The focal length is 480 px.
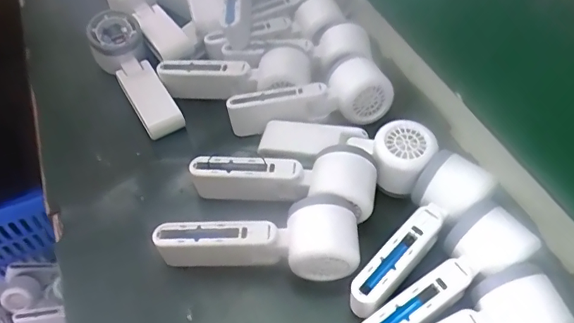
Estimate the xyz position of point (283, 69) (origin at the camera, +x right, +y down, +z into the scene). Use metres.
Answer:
(-0.003, -0.099, 0.513)

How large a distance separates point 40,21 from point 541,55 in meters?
1.19

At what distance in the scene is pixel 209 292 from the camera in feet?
1.34

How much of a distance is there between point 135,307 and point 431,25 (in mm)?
1036

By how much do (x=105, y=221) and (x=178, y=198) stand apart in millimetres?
68

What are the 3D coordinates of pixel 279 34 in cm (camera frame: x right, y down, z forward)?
(-0.8, -14.5, 54.6)

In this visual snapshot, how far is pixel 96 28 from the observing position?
50.5 centimetres

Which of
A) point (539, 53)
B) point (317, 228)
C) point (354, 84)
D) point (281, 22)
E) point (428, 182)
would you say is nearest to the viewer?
point (317, 228)

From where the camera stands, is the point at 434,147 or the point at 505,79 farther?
the point at 505,79

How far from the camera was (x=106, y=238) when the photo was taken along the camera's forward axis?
0.42m

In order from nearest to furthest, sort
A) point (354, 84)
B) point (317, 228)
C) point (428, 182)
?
1. point (317, 228)
2. point (428, 182)
3. point (354, 84)

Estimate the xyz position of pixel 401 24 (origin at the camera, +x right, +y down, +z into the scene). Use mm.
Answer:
(284, -340, 1184)

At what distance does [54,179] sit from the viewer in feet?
1.74

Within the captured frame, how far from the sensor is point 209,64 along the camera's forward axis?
509 mm

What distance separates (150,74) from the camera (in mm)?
529

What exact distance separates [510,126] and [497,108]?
0.270 feet

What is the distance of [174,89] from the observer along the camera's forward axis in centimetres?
52.1

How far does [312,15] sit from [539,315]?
1.280 feet

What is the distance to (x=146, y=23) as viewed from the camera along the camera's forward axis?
0.55m

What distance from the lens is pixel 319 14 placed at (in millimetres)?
564

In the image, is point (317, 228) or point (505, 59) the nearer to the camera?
point (317, 228)

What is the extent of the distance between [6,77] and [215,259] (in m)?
0.40

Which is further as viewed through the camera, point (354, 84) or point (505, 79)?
point (505, 79)
